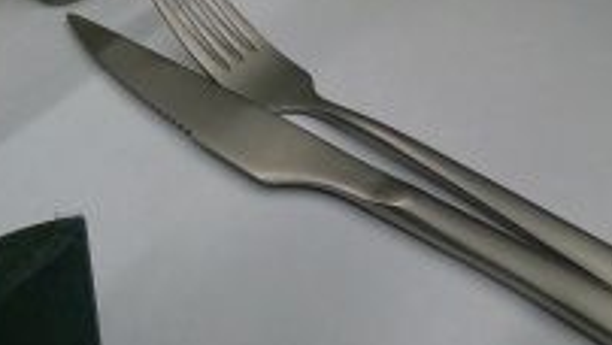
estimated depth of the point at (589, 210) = 6.8 in
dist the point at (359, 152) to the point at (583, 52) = 3.6 in
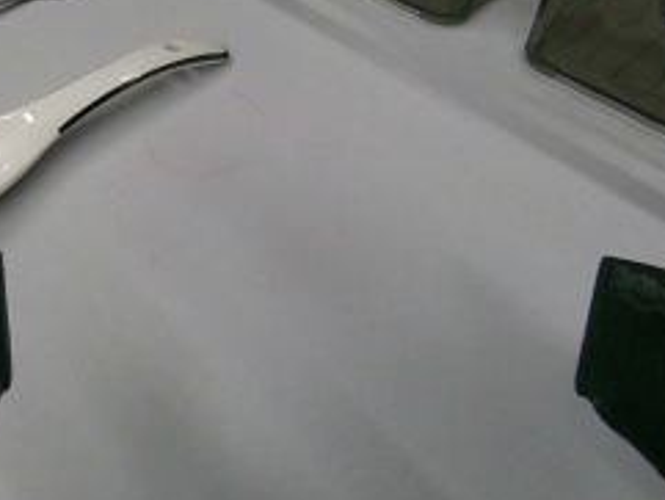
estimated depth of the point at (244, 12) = 8.9 in
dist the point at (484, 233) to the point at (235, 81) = 3.8 in
